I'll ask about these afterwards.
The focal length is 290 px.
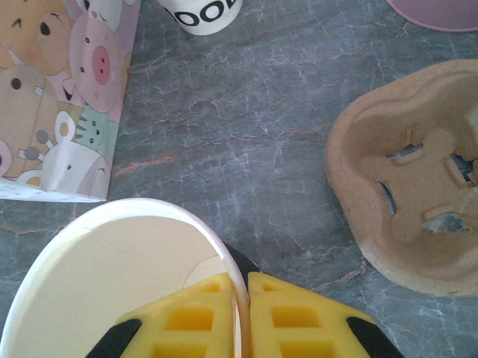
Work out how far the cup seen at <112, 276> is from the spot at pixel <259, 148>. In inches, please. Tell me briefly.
That's roughly 5.0 inches.

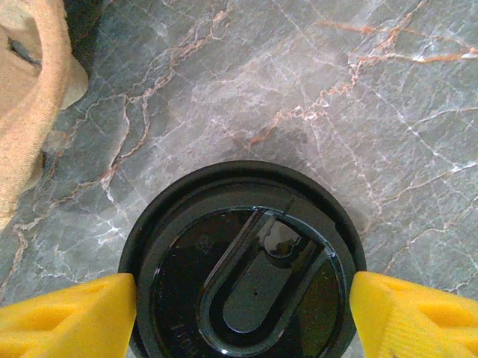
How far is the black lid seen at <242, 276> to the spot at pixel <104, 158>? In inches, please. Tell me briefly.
They're about 3.1 inches apart.

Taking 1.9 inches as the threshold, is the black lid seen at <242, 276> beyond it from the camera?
yes

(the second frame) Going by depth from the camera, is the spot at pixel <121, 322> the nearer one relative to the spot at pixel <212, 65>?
yes

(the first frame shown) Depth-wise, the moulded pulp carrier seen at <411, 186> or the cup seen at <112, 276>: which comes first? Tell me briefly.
Going with the cup.

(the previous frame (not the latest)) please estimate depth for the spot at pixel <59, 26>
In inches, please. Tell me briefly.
Somewhere near 7.2 inches.

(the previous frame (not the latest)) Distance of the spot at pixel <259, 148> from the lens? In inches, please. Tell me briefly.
8.3 inches from the camera.

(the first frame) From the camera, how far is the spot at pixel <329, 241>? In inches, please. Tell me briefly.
The depth is 7.3 inches.

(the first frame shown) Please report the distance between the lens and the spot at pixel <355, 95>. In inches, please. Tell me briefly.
It's 7.9 inches away.

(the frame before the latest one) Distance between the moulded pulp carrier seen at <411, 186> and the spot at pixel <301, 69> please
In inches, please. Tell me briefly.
4.4 inches

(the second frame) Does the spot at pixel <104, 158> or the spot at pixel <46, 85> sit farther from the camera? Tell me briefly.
The spot at pixel <104, 158> is further away.

